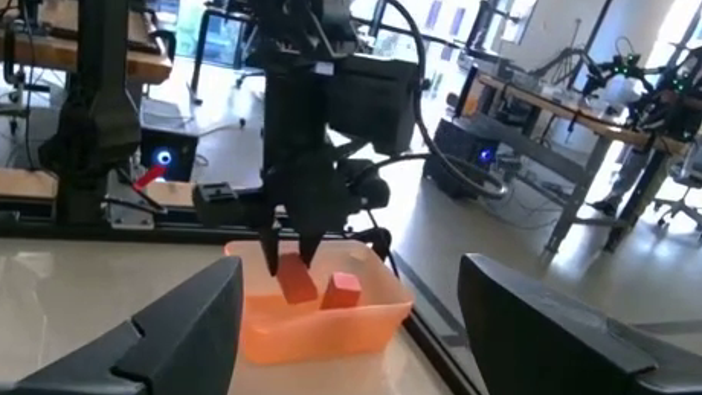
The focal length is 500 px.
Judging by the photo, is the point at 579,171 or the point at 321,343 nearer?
the point at 321,343

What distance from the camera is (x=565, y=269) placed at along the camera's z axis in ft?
9.91

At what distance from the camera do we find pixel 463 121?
381.5 cm

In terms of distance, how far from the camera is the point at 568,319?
0.08m

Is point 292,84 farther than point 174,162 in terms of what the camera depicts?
No

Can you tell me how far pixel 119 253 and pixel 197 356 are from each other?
54.9 centimetres

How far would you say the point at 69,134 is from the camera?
511 mm

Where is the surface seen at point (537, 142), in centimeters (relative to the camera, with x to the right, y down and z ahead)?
(127.7, -37.8, 347.7)

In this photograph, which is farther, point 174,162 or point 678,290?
point 678,290

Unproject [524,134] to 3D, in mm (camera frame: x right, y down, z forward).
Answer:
(1267, -461, 3720)

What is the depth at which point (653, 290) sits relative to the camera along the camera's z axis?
121.36 inches

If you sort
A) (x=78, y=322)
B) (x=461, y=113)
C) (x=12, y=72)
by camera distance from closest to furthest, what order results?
1. (x=78, y=322)
2. (x=12, y=72)
3. (x=461, y=113)

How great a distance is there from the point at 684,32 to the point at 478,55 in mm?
1439

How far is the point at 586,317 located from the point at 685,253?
4562 millimetres

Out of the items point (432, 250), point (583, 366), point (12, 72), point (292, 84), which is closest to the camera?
point (583, 366)

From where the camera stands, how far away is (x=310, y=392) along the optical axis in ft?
1.49

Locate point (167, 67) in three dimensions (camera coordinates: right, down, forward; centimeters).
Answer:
(-55.9, -39.4, 145.6)

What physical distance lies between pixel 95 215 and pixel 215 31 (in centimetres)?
378.3

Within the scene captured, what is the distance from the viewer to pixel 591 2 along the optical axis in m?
4.25

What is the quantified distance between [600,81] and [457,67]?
1273mm

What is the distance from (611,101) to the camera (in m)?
3.55

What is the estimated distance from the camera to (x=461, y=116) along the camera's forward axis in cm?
400.4

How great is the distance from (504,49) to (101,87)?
4170 mm
